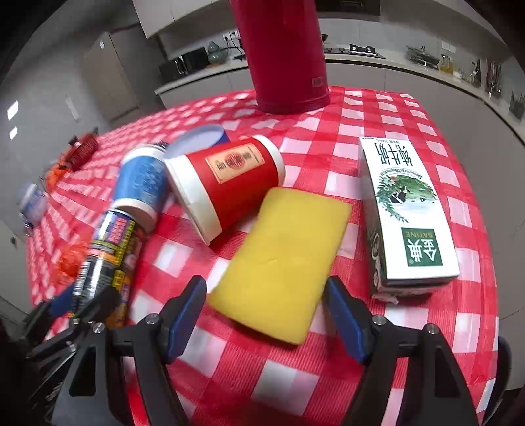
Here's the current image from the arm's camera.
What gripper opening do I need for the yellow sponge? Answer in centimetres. 5.7 cm.
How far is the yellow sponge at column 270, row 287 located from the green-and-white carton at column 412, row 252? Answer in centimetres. 8.4 cm.
